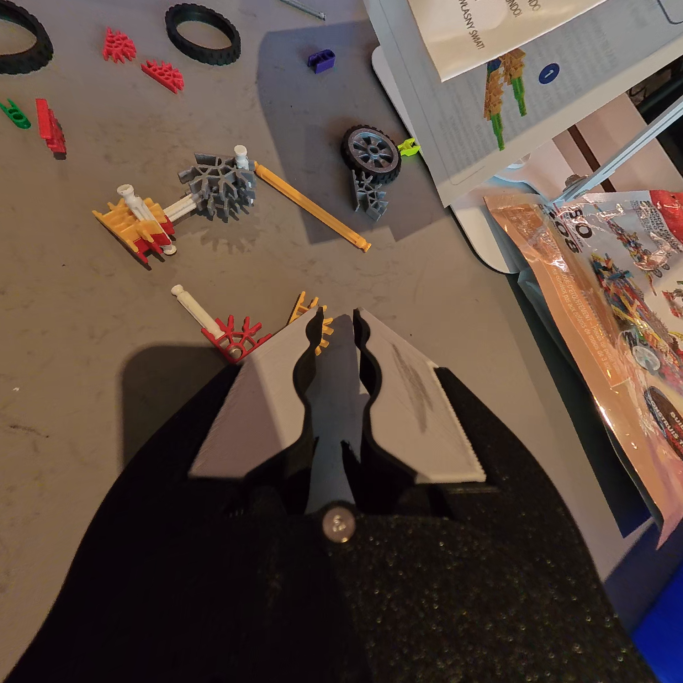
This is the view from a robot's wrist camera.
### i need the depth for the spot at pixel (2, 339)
11.7cm

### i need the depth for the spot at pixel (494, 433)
7.4cm

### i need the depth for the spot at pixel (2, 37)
15.2cm

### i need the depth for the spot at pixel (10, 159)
13.7cm

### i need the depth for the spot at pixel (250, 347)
14.6cm

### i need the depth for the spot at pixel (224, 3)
20.9cm

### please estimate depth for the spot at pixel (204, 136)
17.3cm

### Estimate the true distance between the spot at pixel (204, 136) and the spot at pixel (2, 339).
14.6cm

